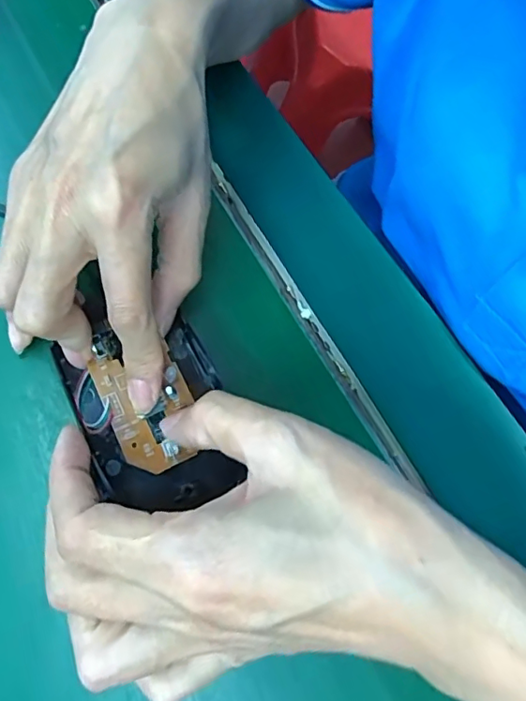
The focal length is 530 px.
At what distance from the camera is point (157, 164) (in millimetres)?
179

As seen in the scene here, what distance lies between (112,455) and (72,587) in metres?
0.056

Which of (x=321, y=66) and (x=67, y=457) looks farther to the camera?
(x=321, y=66)

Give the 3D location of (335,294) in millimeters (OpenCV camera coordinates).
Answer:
(33, -29, 265)

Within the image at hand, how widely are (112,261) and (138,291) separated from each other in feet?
0.049

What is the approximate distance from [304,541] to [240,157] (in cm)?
19.3

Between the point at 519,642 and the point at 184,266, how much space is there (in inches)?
6.15

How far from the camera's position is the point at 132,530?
0.165 metres

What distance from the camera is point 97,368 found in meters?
0.226

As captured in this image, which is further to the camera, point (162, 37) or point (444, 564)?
point (162, 37)

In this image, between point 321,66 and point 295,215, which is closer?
point 295,215

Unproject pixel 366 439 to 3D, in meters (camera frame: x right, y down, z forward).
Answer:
(0.042, 0.036, 0.253)

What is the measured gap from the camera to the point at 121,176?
0.169m

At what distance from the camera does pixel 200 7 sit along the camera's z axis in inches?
8.01

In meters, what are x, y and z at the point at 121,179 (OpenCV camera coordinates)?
(-0.049, -0.059, 0.169)

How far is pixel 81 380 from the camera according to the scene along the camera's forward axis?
0.226 meters

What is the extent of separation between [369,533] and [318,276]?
0.433ft

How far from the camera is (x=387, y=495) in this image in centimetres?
17.1

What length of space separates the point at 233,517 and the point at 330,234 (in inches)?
6.00

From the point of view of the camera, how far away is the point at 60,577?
0.584 ft

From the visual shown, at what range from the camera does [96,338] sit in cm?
21.5

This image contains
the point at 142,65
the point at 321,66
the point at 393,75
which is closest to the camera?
the point at 142,65

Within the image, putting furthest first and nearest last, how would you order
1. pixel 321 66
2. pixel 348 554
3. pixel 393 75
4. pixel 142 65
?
pixel 321 66 > pixel 393 75 > pixel 142 65 > pixel 348 554
